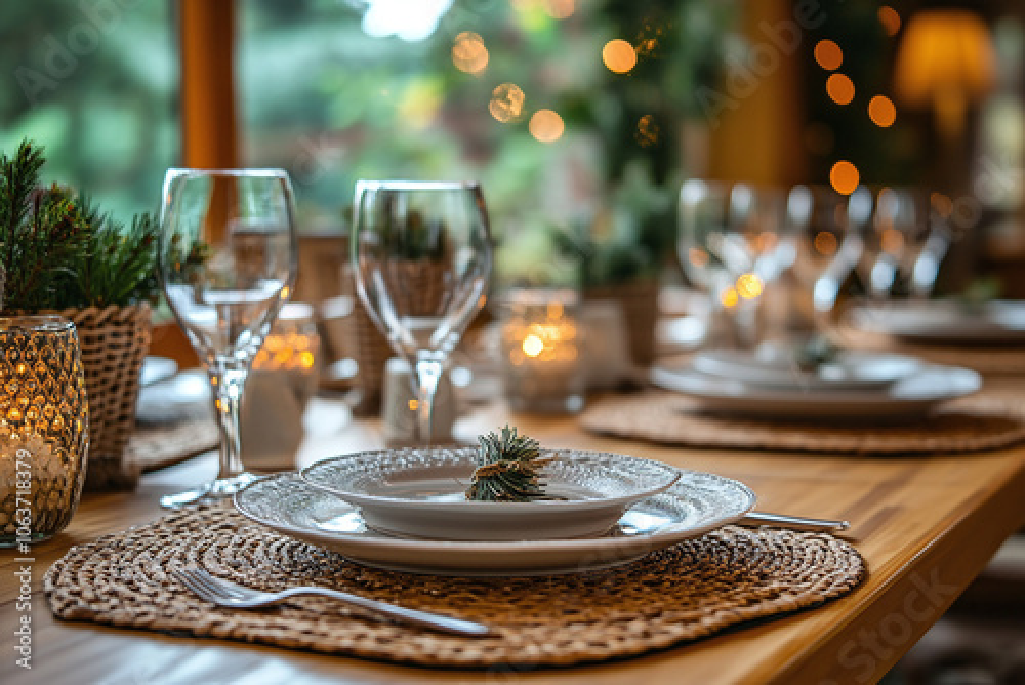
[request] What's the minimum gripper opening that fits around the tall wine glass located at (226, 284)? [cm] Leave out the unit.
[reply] 7.7
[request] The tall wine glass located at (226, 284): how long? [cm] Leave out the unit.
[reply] 19.5
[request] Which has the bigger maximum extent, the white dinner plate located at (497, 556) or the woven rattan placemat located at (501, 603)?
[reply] woven rattan placemat
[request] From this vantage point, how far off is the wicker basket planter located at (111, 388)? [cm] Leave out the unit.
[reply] 124.6
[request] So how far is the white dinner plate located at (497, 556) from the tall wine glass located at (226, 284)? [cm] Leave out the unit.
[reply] 30.0
